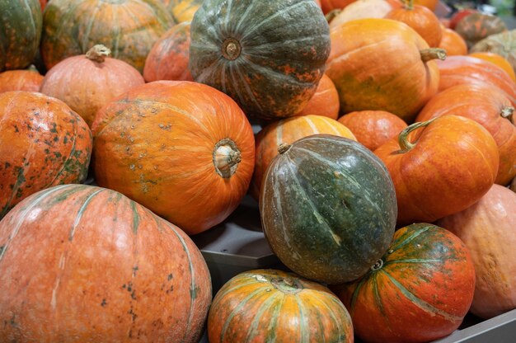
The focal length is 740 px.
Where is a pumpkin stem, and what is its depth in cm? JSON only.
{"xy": [226, 157], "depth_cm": 122.3}
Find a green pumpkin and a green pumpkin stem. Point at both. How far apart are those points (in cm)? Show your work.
Green pumpkin: at (327, 209), depth: about 109.8 cm
Green pumpkin stem: at (406, 133), depth: about 127.8 cm
Difference in the image plane: about 19.6 cm
Depth difference = 127.8 - 109.8 = 18.0 cm
Distance = sqrt(difference in the image plane^2 + depth difference^2) = sqrt(19.6^2 + 18.0^2) = 26.6 cm
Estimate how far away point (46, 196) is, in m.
1.074
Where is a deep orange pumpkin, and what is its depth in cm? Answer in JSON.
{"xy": [175, 152], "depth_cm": 117.9}
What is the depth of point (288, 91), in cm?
129.1
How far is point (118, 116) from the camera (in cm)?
120.8
